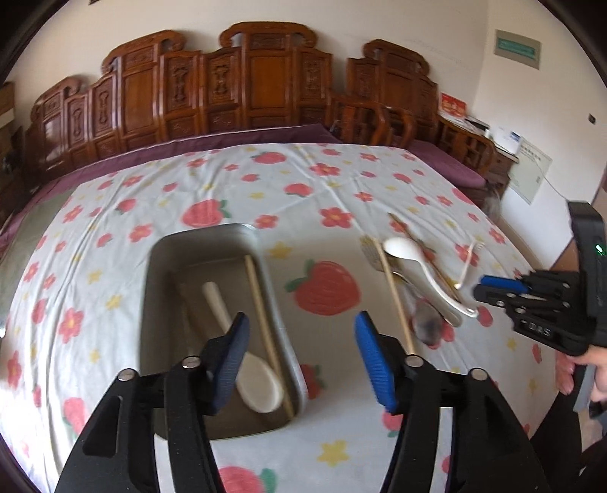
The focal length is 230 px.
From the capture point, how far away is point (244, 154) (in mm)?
518

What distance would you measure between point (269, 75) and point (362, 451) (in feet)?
4.446

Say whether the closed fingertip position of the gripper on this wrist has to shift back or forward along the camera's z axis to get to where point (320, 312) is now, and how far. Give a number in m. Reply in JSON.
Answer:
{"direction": "forward", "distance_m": 0.111}

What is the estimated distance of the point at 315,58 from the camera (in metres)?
0.899

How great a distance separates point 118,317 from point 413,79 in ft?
5.693

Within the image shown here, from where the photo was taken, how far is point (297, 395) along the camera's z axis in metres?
0.177

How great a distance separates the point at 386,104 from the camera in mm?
1119

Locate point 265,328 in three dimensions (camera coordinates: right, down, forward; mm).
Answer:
(-37, 69, 218)

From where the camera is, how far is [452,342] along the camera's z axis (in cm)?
22.0

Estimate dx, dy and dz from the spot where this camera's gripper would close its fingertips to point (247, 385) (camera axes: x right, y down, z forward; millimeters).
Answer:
(-45, 69, 36)

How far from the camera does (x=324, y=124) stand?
1122 millimetres

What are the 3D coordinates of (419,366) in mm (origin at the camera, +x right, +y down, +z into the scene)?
(41, 38, 69)

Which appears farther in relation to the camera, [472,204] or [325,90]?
[325,90]

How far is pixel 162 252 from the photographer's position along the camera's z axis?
0.225m

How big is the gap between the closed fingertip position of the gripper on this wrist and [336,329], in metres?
0.110

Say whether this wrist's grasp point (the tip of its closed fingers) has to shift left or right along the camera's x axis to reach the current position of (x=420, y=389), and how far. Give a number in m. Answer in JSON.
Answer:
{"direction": "right", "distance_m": 0.037}

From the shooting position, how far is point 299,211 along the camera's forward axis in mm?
362

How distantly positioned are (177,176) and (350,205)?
36.5 centimetres

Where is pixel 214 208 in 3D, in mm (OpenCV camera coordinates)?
(-143, -81, 354)

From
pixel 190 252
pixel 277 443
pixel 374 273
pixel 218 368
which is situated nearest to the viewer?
pixel 218 368

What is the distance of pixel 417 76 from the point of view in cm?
102.5

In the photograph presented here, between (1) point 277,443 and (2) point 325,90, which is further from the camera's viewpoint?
(2) point 325,90

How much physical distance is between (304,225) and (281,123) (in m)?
0.989

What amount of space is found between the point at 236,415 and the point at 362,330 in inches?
5.61

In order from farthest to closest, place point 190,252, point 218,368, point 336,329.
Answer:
point 190,252, point 336,329, point 218,368

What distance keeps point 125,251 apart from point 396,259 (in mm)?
395
